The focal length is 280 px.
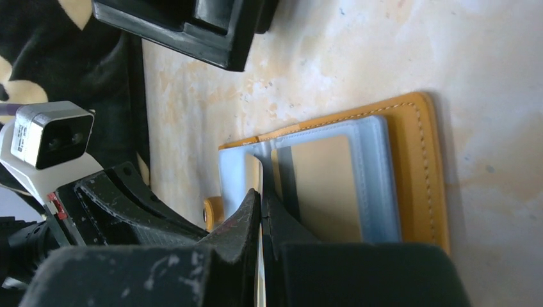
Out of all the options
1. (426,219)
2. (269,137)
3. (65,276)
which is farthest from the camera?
(269,137)

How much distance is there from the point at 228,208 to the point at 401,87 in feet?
0.46

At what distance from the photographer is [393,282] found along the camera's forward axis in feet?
0.10

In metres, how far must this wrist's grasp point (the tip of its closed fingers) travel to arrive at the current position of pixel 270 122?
0.04

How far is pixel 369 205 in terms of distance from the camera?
0.10 m

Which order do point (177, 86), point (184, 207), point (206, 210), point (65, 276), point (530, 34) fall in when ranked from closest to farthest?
point (65, 276) → point (530, 34) → point (206, 210) → point (177, 86) → point (184, 207)

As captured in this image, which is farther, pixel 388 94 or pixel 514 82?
pixel 388 94

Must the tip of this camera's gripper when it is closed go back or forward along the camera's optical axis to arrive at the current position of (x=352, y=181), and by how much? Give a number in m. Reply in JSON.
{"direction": "back", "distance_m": 0.044}

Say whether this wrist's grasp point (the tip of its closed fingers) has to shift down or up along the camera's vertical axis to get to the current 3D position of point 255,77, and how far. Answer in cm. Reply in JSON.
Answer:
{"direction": "up", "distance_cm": 6.7}

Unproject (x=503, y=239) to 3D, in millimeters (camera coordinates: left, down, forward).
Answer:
(-61, 22, 71)

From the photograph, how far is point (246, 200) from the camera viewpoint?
12.3 cm

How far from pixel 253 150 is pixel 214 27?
7.0 centimetres

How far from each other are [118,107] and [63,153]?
0.24 m

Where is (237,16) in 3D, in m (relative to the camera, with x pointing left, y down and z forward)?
(0.014, -0.056, 0.111)

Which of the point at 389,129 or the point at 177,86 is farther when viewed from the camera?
the point at 177,86

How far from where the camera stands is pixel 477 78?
0.238 feet

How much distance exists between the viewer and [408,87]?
0.09 metres

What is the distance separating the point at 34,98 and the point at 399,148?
47.5cm

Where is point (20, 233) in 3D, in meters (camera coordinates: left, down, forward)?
(0.220, 0.068, 0.240)

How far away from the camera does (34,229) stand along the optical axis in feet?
0.77

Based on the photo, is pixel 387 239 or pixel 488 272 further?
pixel 387 239

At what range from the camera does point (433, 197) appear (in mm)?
84

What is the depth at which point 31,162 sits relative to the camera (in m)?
0.19

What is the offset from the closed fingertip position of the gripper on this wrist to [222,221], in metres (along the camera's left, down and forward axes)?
(0.032, 0.027, 0.051)

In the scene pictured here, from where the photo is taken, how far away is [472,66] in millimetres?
73

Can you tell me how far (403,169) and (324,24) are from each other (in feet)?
0.22

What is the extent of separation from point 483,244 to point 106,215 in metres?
0.23
